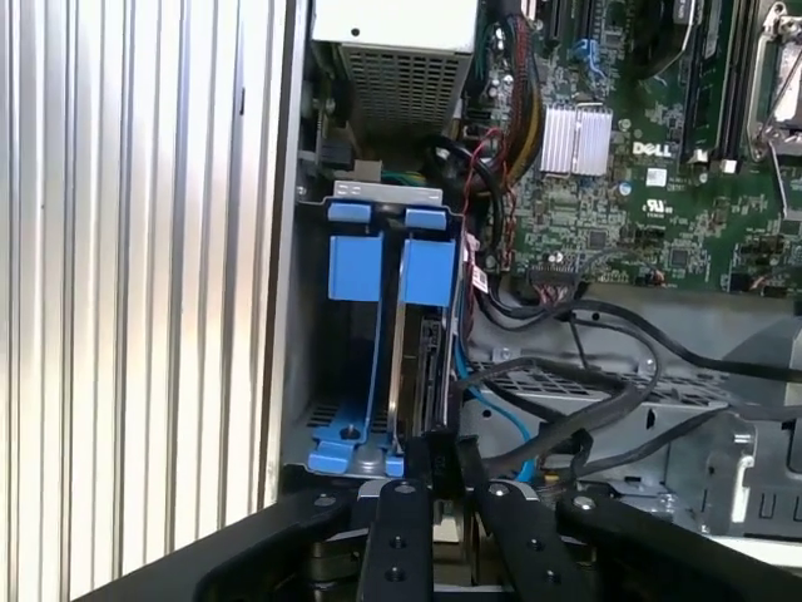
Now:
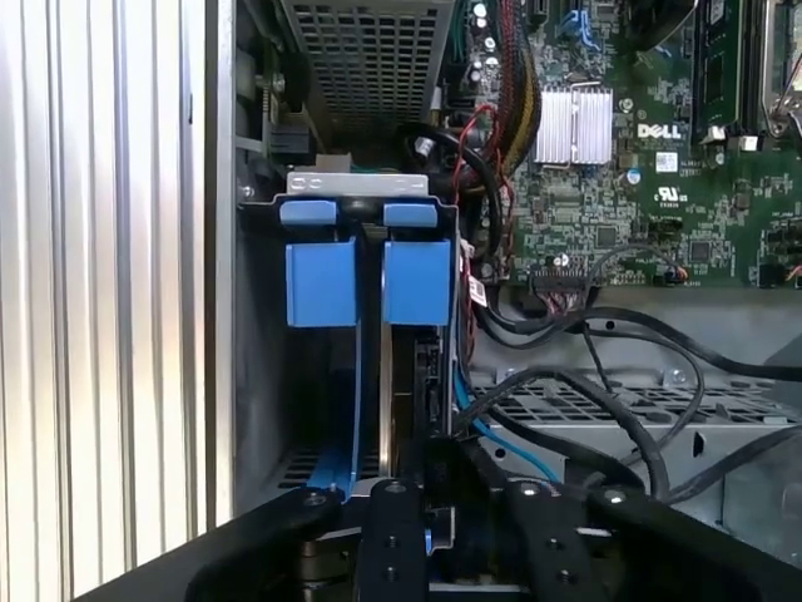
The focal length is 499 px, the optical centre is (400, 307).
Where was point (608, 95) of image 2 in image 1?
[608, 116]
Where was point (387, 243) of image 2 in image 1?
[407, 240]
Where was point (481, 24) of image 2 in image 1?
[501, 46]
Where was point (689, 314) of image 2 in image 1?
[665, 312]
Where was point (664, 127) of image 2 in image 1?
[657, 146]
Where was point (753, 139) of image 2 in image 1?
[733, 163]
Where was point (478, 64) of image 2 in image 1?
[496, 81]
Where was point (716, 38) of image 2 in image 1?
[707, 71]
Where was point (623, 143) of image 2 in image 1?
[619, 158]
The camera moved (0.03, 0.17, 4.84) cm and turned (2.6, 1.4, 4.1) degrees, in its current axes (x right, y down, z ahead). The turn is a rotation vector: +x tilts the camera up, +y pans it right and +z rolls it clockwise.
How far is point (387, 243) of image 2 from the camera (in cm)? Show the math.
Match in image 1: (407, 240)
Lens distortion: small
Without the rotation = (407, 240) rotated by (-2.6, -1.4, -4.1) degrees = (391, 263)
Disparity in y = 263 - 243 = 20 px
Pixels from centre = 263 - 307 = -44 px
Depth = (focal length · move down - pixels from centre · move ahead) / disparity = (499 · 0.17 - (-44) · 4.84) / 20 = (84.83 - (-212.96)) / 20 = 297.79 / 20 = 14.9 cm
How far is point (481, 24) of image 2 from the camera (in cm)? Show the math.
Match in image 1: (501, 46)
Lens distortion: small
Without the rotation = (501, 46) rotated by (-2.6, -1.4, -4.1) degrees = (469, 69)
Disparity in y = 69 - 24 = 45 px
Pixels from centre = 69 - 307 = -238 px
Depth = (focal length · move down - pixels from centre · move ahead) / disparity = (499 · 0.17 - (-238) · 4.84) / 45 = (84.83 - (-1151.92)) / 45 = 1236.75 / 45 = 27.5 cm
